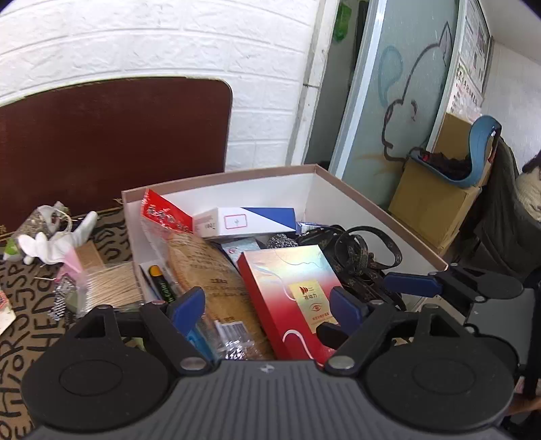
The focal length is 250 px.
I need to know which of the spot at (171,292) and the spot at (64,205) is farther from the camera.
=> spot at (64,205)
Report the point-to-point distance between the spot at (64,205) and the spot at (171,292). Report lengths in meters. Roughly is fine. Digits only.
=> 0.28
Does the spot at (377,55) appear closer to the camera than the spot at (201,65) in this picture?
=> no
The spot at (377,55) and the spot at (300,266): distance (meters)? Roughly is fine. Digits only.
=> 0.68
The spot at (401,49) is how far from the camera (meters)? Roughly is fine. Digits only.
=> 0.58
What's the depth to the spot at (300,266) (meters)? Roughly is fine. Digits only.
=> 0.25
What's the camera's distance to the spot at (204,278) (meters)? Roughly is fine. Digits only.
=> 0.23
